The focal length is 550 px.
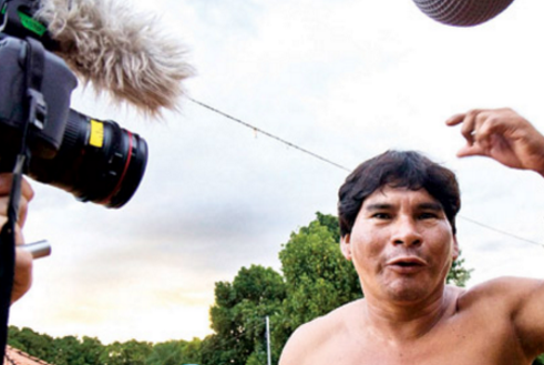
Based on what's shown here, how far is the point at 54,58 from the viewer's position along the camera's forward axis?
4.13ft

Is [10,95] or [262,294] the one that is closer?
[10,95]

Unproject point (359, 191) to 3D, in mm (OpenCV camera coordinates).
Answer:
(341, 35, 2121)

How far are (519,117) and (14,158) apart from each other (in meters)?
1.31

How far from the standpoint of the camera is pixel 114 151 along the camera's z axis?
4.97 feet

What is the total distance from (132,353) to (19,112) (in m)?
60.7

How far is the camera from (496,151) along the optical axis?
1.60 meters

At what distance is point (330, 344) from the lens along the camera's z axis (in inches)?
84.6

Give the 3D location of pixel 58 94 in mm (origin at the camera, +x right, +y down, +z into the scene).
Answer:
(-476, -194, 1258)

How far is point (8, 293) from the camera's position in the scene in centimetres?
103

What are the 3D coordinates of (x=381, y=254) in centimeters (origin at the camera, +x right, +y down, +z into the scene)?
(38, 25, 189)

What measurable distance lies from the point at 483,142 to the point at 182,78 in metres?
0.89

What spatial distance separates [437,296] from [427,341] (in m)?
0.16

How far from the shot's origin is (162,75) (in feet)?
4.80

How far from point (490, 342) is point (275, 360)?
3246cm

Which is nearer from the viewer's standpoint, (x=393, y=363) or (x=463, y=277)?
(x=393, y=363)

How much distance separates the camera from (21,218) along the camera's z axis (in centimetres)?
126

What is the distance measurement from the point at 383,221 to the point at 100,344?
58.3m

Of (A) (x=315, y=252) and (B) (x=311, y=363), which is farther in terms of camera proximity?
(A) (x=315, y=252)

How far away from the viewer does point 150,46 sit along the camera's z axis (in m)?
1.44

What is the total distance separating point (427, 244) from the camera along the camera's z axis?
184 cm

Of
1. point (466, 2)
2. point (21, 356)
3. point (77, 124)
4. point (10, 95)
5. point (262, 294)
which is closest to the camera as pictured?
point (10, 95)

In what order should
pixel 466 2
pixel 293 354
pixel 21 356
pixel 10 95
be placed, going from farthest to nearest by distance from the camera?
pixel 21 356 > pixel 293 354 > pixel 466 2 > pixel 10 95
